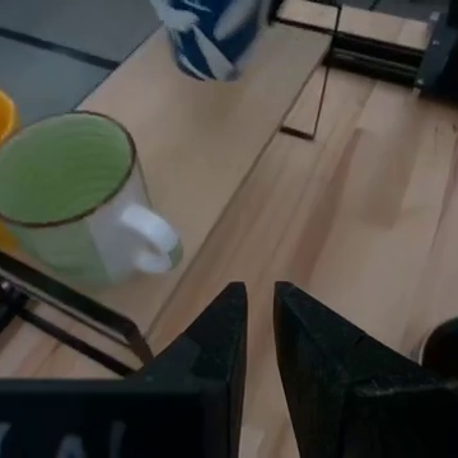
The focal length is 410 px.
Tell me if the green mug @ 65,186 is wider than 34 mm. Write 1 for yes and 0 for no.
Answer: 1
